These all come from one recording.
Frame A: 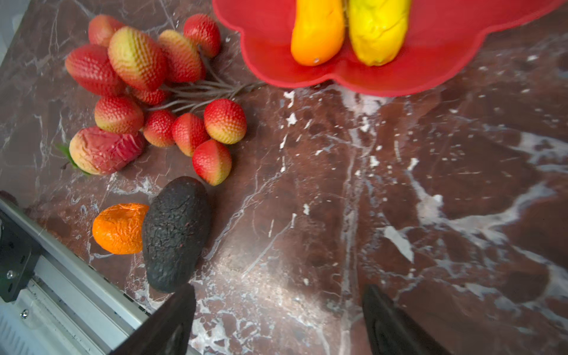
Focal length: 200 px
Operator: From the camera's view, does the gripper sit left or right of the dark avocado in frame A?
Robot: Right
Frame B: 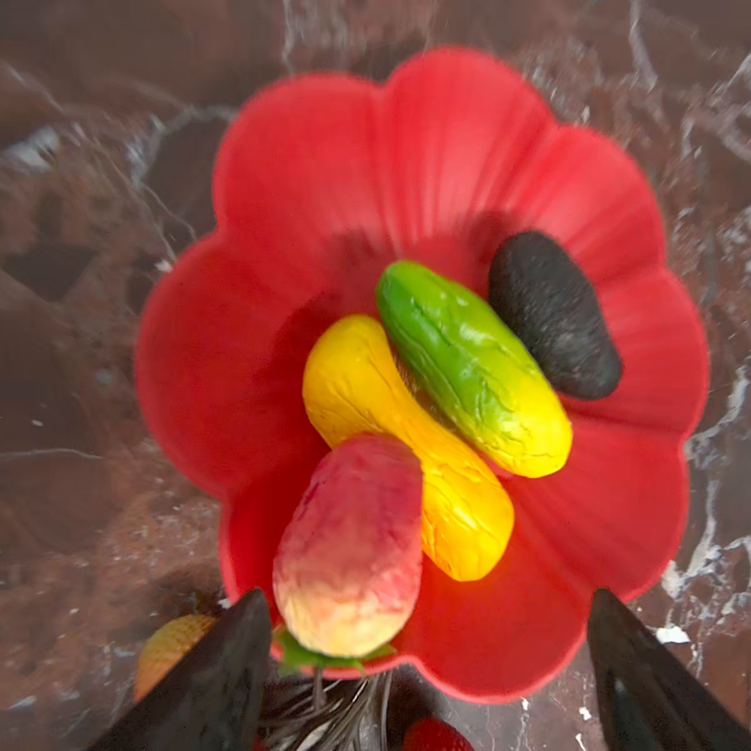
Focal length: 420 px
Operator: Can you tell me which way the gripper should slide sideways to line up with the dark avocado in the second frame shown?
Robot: Right
